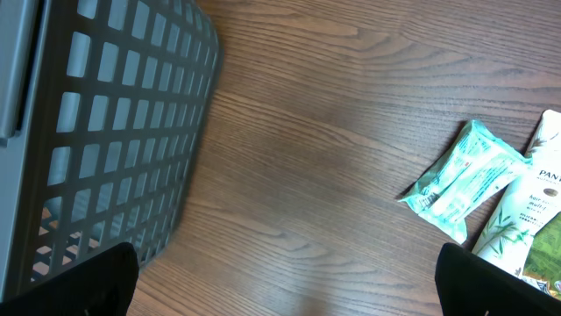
Where's the grey plastic lattice basket located at column 117, row 61 relative to you, gripper frame, all three ways? Give it in cm. Leave out the unit. Count left and down and forward as positive.
11.5, -4.6, 13.7
Lateral shift needed to align the end effector with the green packet located at column 542, row 266? Give it in cm. Leave out the unit. Use signs: + is left.
-28.1
teleop check: sideways distance from claw to the teal packet located at column 482, row 163? Give it in cm. Leave out the unit. Count left as positive.
-21.6
what's the forward distance to the teal packet located at column 482, row 163 from the fingertips along the tool axis
Give it in cm. Leave out the unit.
20.0
Along the line the hand is pointing, how far ahead of the fingertips does the green packet located at column 542, row 266 lie? Give it in cm. Leave out the unit.
15.2
Looking through the gripper camera, what's the vertical distance between the gripper's aim line and the green packet located at column 542, row 266? Give it in cm. Leave out the unit. Positive means down.
16.5
